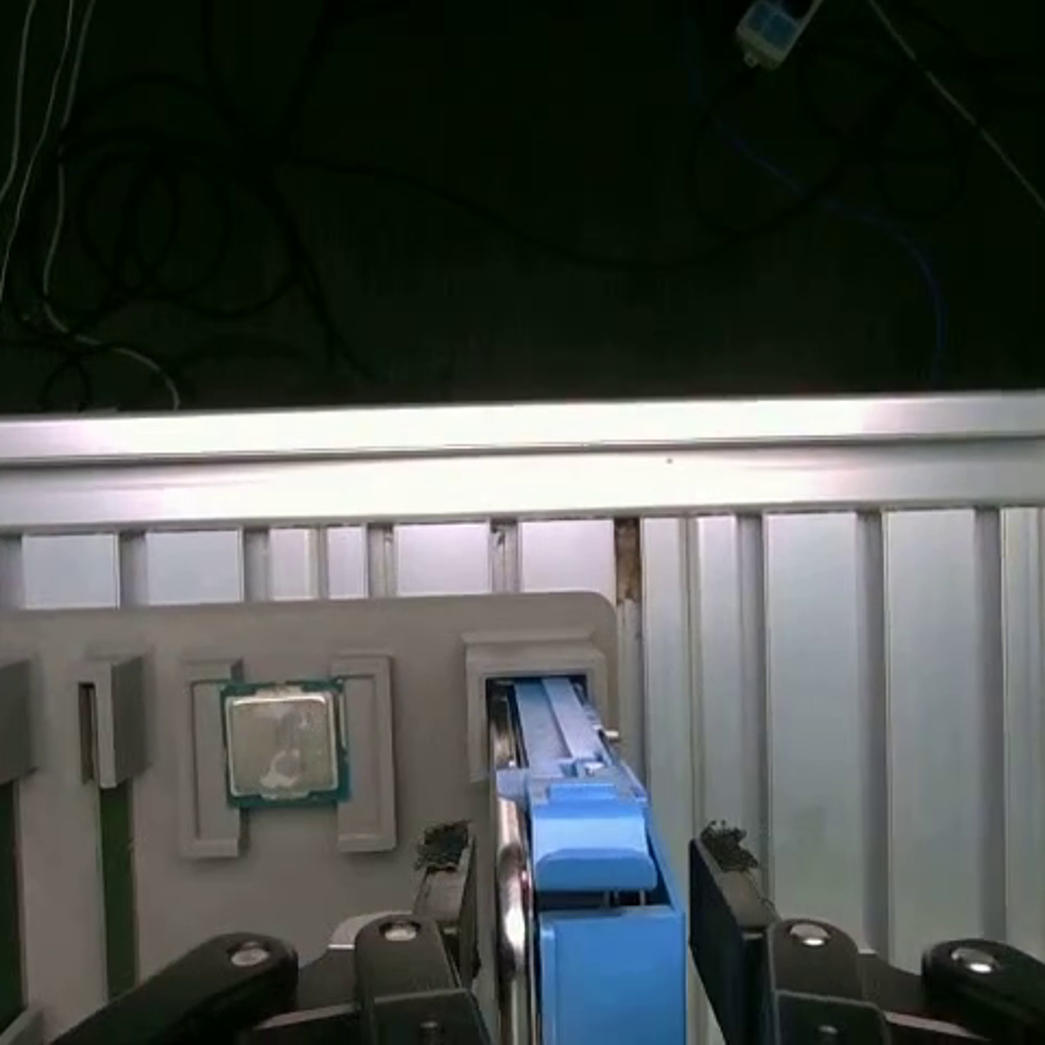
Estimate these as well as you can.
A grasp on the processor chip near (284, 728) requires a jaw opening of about 3 cm.
